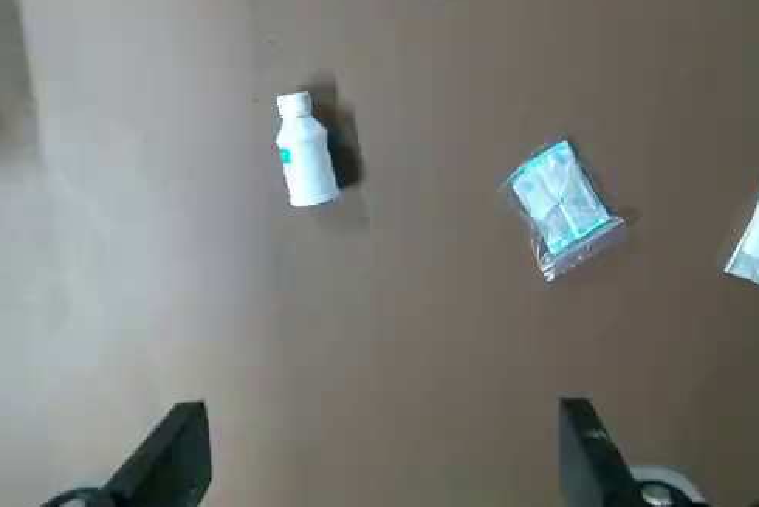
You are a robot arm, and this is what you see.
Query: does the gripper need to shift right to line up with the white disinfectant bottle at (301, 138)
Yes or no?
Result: no
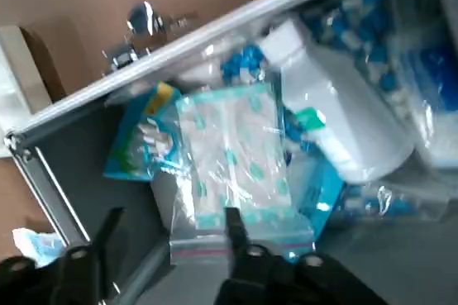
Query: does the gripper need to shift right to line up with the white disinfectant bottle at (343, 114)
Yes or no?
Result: yes
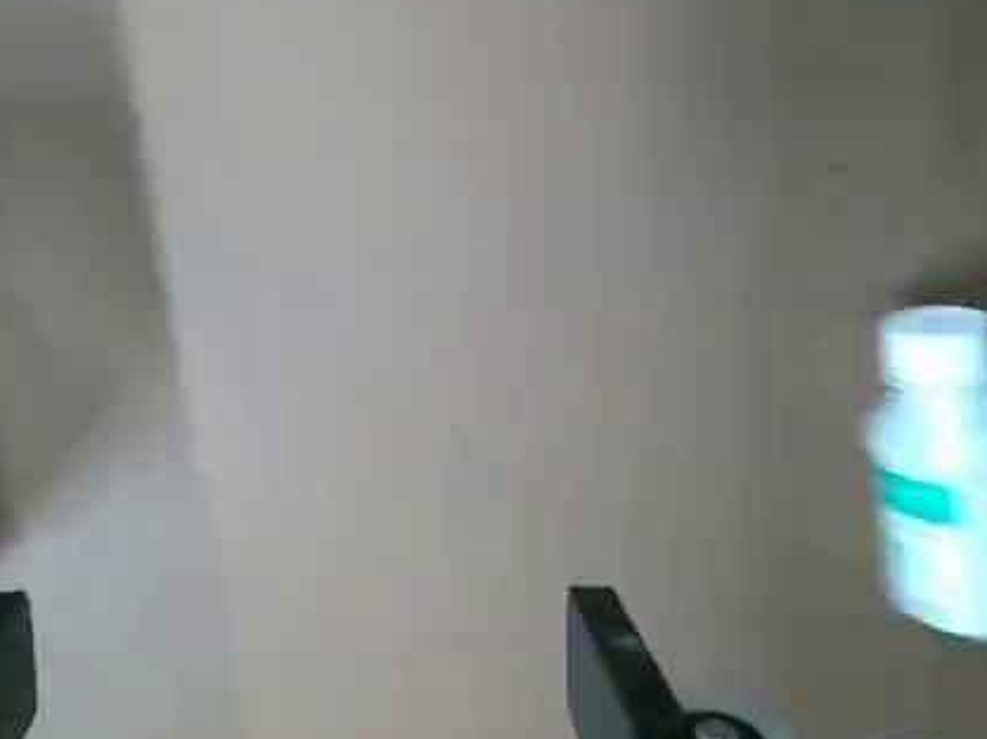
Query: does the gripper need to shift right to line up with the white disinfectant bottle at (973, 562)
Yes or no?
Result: yes
